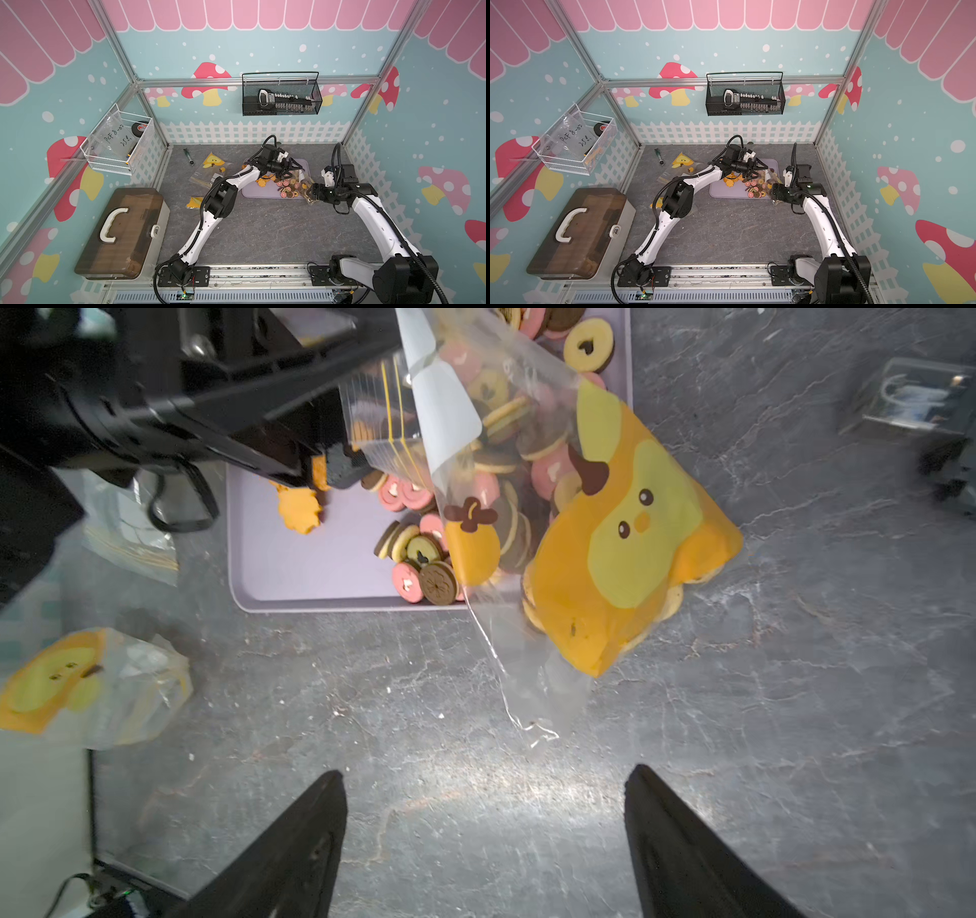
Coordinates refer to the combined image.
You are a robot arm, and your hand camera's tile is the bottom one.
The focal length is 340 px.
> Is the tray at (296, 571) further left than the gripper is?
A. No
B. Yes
B
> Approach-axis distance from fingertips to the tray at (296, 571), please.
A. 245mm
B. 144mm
A
